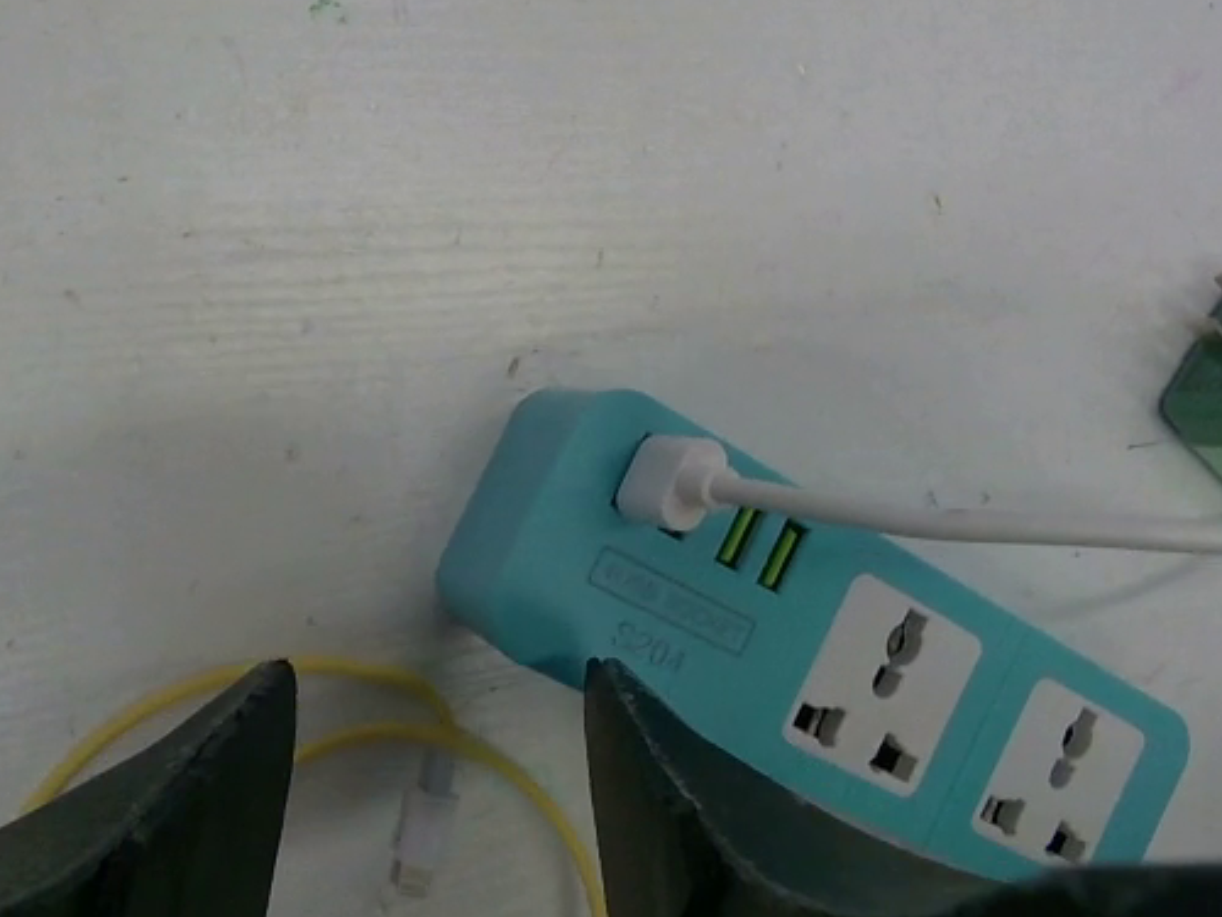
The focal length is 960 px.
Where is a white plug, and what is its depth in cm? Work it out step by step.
Pixel: (665, 485)
Edges: (659, 527), (683, 437)
Apparent span = √((683 − 659)² + (527 − 437)²) = 93 px
Actual span ≈ 1.4 cm
Depth = focal length × actual span ÷ apparent span = 960 × 1.4 ÷ 93 = 14.5 cm
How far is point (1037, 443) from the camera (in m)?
0.217
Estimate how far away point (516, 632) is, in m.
0.152
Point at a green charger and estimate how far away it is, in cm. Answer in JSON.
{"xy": [1208, 404], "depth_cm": 21.4}
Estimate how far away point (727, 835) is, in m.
0.080
